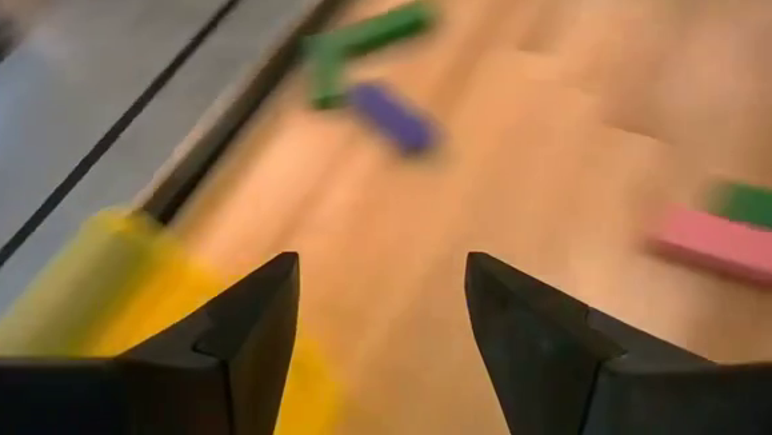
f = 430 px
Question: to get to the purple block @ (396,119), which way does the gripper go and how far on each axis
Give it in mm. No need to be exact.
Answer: 24 millimeters to the right / 3 millimeters up / 214 millimeters forward

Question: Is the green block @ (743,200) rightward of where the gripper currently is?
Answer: yep

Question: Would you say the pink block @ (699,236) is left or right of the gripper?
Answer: right

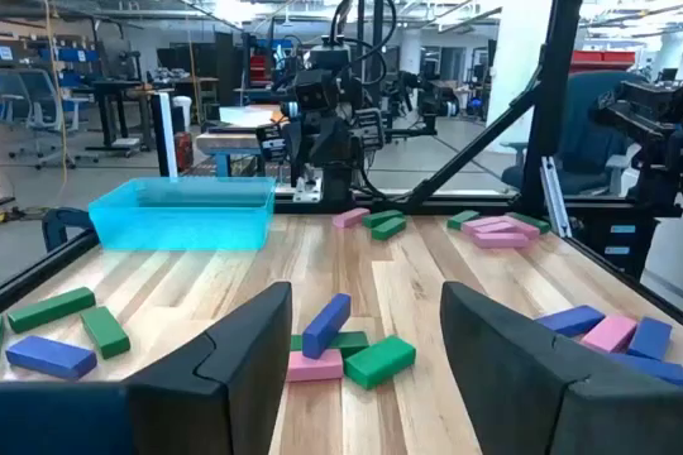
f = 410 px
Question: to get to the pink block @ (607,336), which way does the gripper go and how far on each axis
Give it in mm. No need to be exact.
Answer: 246 millimeters to the right / 168 millimeters down / 229 millimeters forward

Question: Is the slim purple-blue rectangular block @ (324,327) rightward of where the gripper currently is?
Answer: nope

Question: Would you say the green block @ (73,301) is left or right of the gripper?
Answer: left

